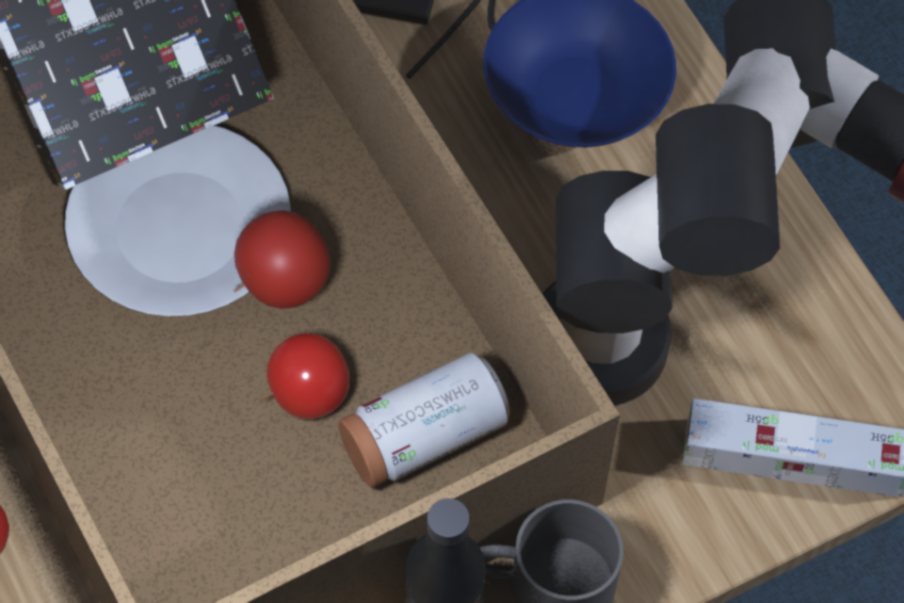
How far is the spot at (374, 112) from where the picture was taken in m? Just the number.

2.04

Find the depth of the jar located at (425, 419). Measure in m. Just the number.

1.92

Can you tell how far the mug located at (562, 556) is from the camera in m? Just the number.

1.94

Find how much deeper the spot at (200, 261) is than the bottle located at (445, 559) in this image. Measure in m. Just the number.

0.32

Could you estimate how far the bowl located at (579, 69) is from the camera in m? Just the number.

2.16

